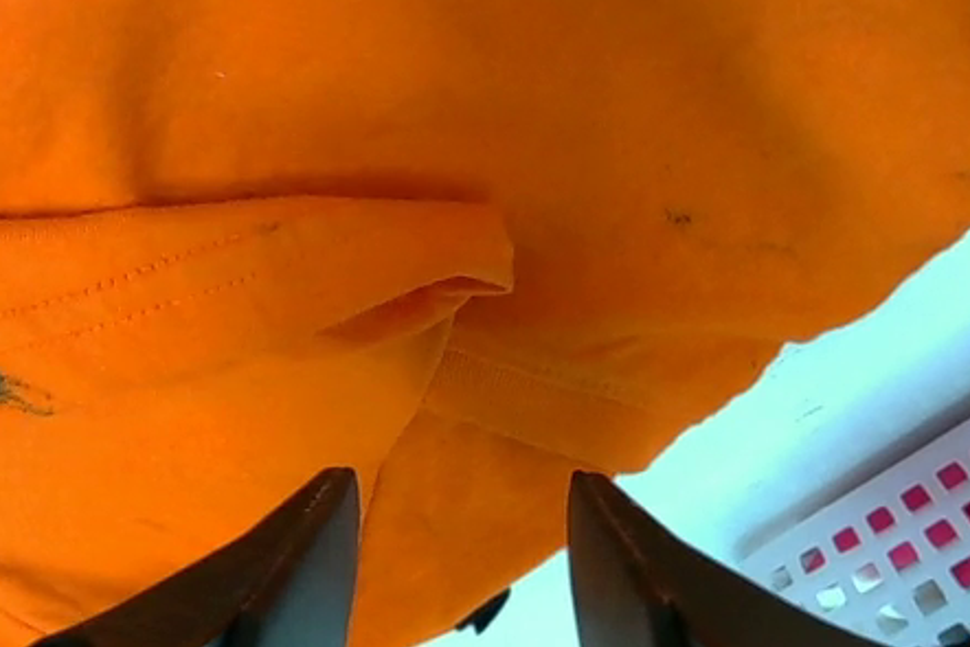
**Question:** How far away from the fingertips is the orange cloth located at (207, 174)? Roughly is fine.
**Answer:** 0.07 meters

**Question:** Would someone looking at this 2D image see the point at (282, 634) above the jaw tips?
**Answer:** no

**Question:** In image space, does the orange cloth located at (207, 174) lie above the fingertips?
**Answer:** yes

